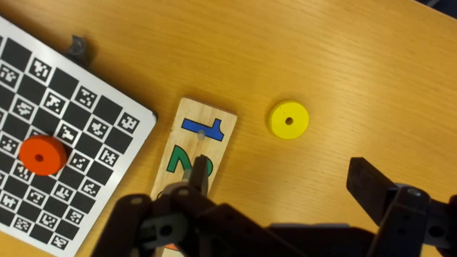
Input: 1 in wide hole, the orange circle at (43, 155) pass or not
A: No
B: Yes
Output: A
